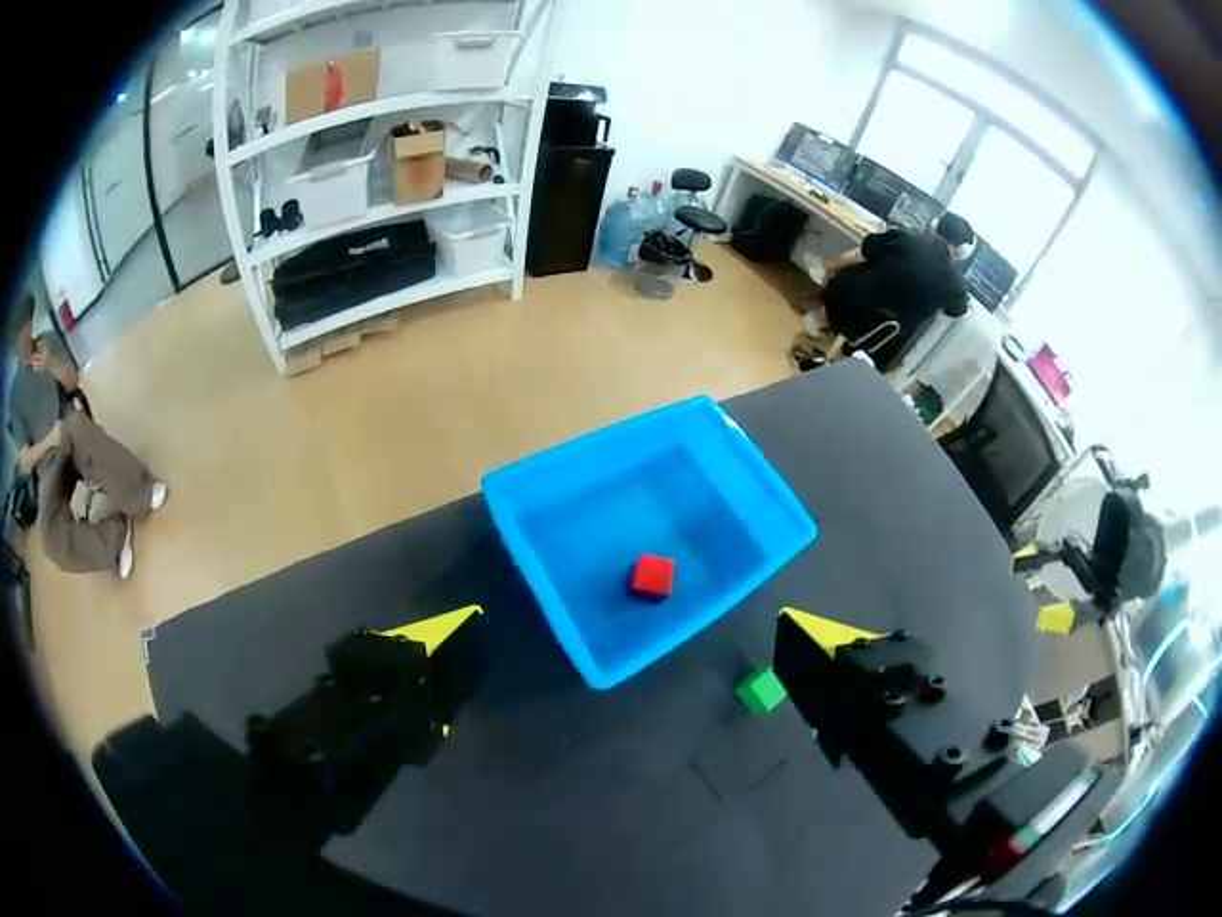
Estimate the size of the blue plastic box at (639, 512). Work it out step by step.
Actual span ≈ 16.7 cm
Edge pixels: (588, 434), (713, 622)
Apparent span = sqrt((713 - 588)^2 + (622 - 434)^2) = 226 px
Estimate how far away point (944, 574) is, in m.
0.416
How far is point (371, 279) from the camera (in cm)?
118.8
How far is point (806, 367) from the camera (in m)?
1.845
